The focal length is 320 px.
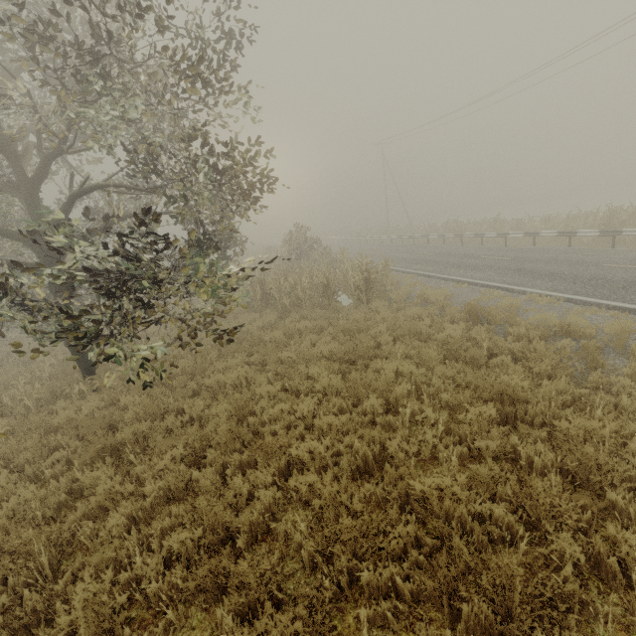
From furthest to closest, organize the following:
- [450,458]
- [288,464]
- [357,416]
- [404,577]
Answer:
[357,416] > [288,464] > [450,458] > [404,577]

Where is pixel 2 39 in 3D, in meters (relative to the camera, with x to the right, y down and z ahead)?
(-9.30, -8.22, 9.38)

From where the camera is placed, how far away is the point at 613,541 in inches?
129

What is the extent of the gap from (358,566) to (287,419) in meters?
2.99

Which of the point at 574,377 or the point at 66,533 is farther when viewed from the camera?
the point at 574,377

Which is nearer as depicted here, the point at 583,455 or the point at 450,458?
the point at 583,455

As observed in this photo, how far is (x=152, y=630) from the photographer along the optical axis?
336 cm

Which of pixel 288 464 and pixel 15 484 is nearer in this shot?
pixel 288 464

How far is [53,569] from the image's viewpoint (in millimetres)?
4191

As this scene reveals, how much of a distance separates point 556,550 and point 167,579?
13.6ft

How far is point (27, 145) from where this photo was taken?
8.79 metres

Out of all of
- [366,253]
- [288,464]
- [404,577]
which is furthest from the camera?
[366,253]

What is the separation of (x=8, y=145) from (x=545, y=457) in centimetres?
1279

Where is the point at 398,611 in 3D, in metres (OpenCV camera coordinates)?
(0.79, 2.86, 3.09)

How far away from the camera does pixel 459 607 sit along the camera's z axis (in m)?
2.93

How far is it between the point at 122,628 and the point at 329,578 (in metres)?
2.20

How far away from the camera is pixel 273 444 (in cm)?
498

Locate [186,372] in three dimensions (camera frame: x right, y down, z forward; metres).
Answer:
(-3.66, 1.50, 8.84)

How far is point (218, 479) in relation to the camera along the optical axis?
493cm

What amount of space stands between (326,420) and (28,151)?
34.9 ft

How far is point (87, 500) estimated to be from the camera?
17.6 ft

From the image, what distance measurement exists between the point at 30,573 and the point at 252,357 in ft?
19.8
